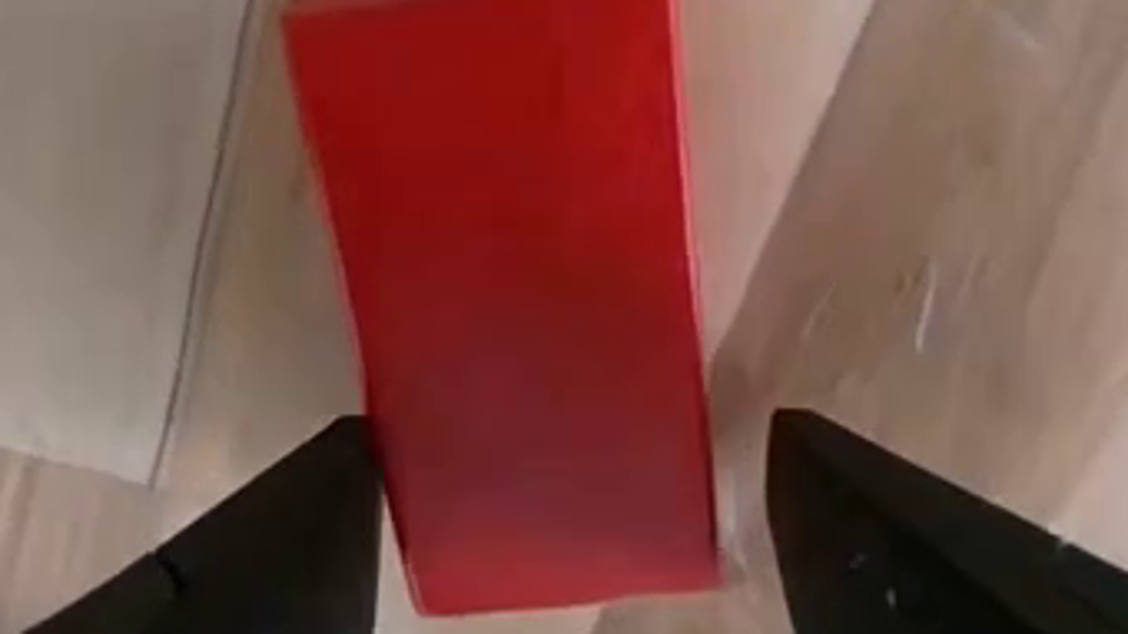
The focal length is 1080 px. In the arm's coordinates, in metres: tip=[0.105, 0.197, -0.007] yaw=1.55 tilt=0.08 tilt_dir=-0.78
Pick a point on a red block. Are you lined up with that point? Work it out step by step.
Red block: pixel (505, 270)
Going straight down, the gripper lands at: (589, 456)
Offset right in the image ≈ -0.008 m
Offset up in the image ≈ 0.023 m
Image right, in the arm's axes = (cos(yaw), sin(yaw)) = (cos(1.55), sin(1.55)) = (0.021, 1.000)
Image up, in the arm's axes = (-sin(yaw), cos(yaw)) = (-1.000, 0.021)
Move = offset right × image right + offset up × image up = -0.008 × (0.021, 1.000) + 0.023 × (-1.000, 0.021) = (-0.023, -0.008) m
New position = tip + move = (0.105, 0.197) + (-0.023, -0.008) = (0.082, 0.189) m
Distance to move = √((-0.023)² + (-0.008)²) = 0.024 m
Lined up (within 0.02 m)? 0.024 ≥ 0.02, so no
